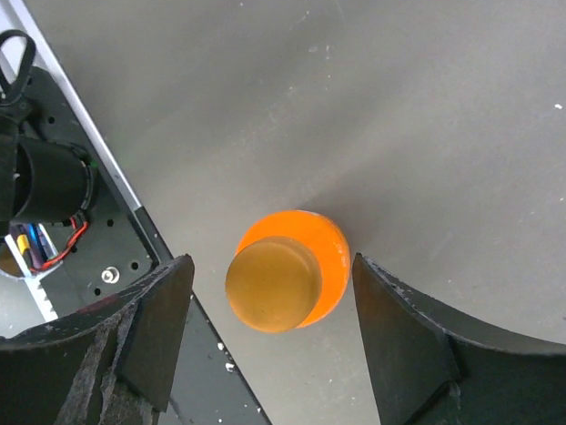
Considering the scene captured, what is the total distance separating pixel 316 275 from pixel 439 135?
0.511 ft

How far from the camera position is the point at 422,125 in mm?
246

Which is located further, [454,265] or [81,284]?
[81,284]

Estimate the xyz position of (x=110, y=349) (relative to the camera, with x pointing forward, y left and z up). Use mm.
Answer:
(73, 36, -28)

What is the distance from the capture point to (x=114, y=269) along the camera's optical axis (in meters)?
0.28

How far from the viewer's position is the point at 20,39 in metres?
0.30

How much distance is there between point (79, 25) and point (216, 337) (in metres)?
0.28

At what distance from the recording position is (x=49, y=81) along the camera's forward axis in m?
0.29

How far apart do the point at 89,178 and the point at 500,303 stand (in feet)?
1.03

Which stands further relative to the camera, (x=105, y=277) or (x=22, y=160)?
(x=105, y=277)

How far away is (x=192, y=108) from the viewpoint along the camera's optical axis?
0.28 metres

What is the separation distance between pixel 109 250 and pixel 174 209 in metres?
0.06

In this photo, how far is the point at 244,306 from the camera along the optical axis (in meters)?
0.14

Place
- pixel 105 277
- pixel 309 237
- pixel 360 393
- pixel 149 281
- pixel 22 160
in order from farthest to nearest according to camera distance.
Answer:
1. pixel 105 277
2. pixel 360 393
3. pixel 22 160
4. pixel 309 237
5. pixel 149 281

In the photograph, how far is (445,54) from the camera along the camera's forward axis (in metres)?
0.24

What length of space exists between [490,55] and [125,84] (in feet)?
0.90

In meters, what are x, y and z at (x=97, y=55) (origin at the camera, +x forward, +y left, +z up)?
(0.295, 0.155, 0.131)

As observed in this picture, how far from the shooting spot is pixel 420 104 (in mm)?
246

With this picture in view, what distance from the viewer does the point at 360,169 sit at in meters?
0.26

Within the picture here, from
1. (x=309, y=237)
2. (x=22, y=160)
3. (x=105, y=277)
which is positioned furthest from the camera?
(x=105, y=277)

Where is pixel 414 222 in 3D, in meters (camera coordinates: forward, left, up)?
(0.248, -0.091, -0.007)

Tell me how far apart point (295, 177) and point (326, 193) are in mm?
25

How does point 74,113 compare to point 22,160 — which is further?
point 74,113
